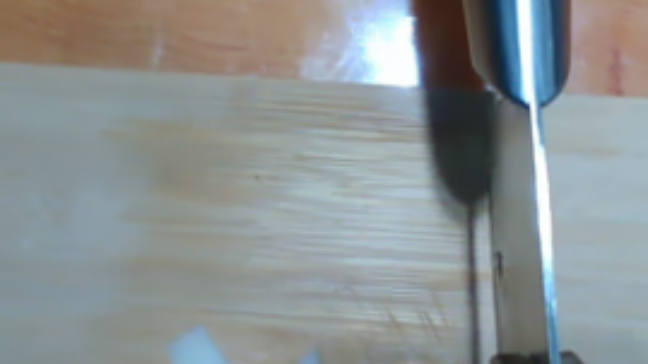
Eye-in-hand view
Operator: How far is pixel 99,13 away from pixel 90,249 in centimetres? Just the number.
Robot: 7.7
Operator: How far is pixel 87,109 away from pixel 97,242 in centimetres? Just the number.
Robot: 4.0
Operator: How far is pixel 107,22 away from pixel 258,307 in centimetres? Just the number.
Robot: 10.4
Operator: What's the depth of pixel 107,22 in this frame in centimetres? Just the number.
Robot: 34.6
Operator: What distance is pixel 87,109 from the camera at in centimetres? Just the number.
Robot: 32.6
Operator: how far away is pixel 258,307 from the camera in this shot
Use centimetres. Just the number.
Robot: 31.9
